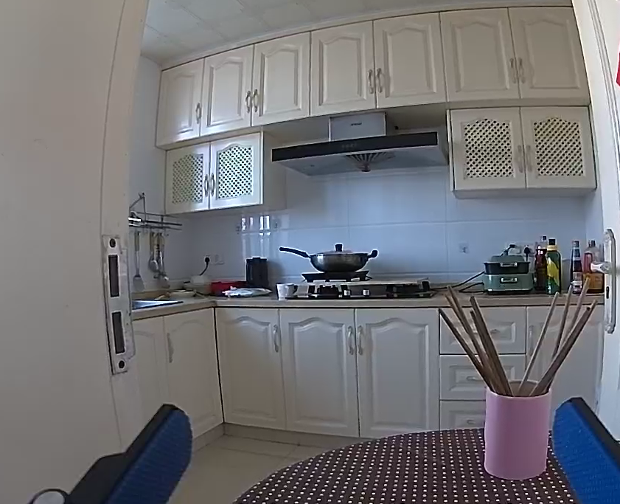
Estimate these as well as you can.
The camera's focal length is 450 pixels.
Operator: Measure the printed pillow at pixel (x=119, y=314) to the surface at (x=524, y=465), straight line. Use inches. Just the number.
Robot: not in this picture
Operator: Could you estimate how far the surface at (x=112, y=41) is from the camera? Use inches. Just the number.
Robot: 16.3
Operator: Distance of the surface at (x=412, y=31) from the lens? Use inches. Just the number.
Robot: 85.5
